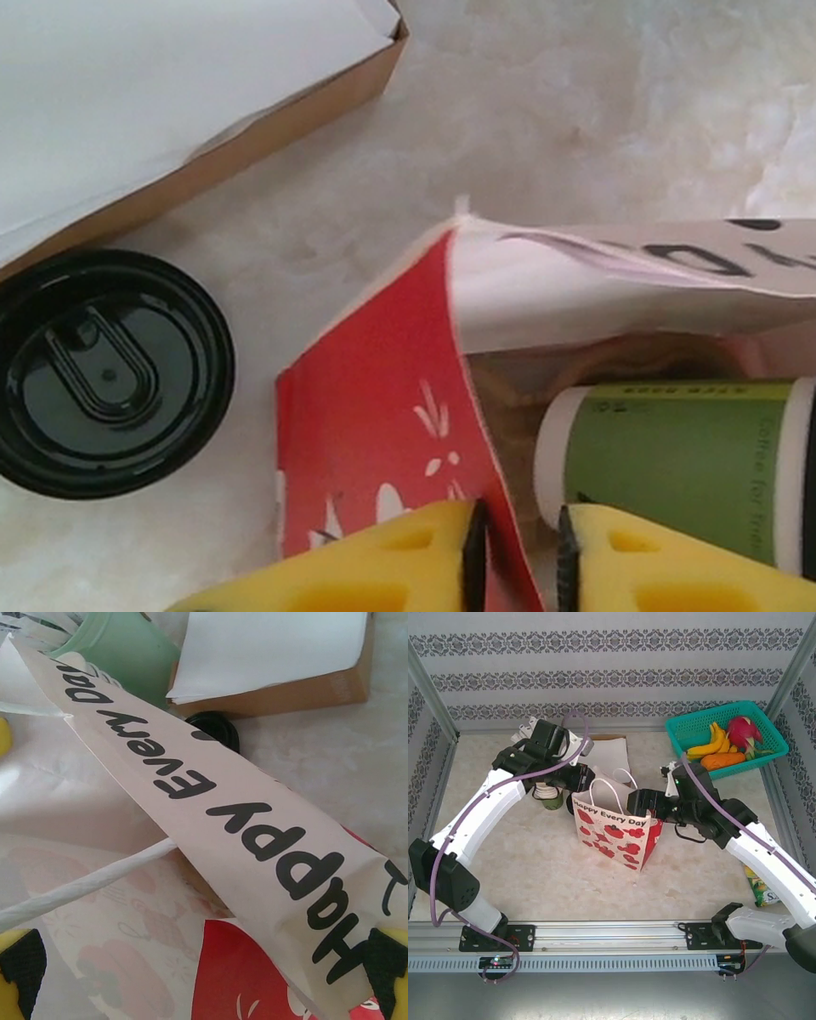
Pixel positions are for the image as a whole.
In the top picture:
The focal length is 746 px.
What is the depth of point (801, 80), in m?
0.46
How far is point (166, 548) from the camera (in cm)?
29.2
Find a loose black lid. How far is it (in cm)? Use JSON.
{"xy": [95, 372], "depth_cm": 27.4}
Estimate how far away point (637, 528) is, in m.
0.08
